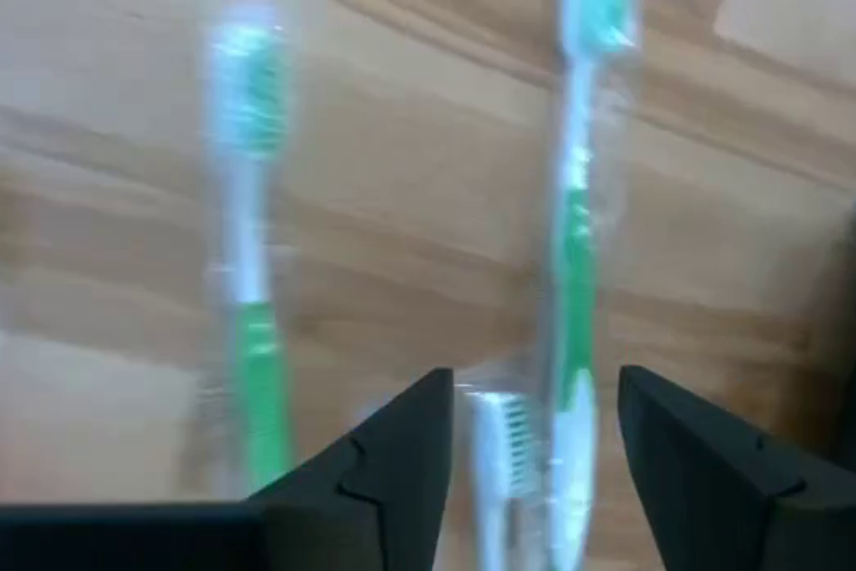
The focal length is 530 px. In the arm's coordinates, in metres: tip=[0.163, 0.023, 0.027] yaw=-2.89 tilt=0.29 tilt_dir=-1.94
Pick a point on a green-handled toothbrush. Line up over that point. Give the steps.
Green-handled toothbrush: at (572, 246)
Where the gripper would land: (502, 338)
Error right in the picture ~ 0.021 m
Error up in the picture ~ 0.028 m
Picture right, in the arm's axes = (cos(yaw), sin(yaw)) = (cos(-2.89), sin(-2.89)) = (-0.969, -0.249)
Picture up, in the arm's axes = (-sin(yaw), cos(yaw)) = (0.249, -0.969)
Move = error right * picture right + error up * picture up = 0.021 * (-0.969, -0.249) + 0.028 * (0.249, -0.969) = (-0.013, -0.032) m
Target = tip + move = (0.163, 0.023) + (-0.013, -0.032) = (0.150, -0.009) m
Distance to move = sqrt((-0.013)**2 + (-0.032)**2) = 0.035 m
Lined up before moving (within 0.02 m)? 0.035 >= 0.02, so no
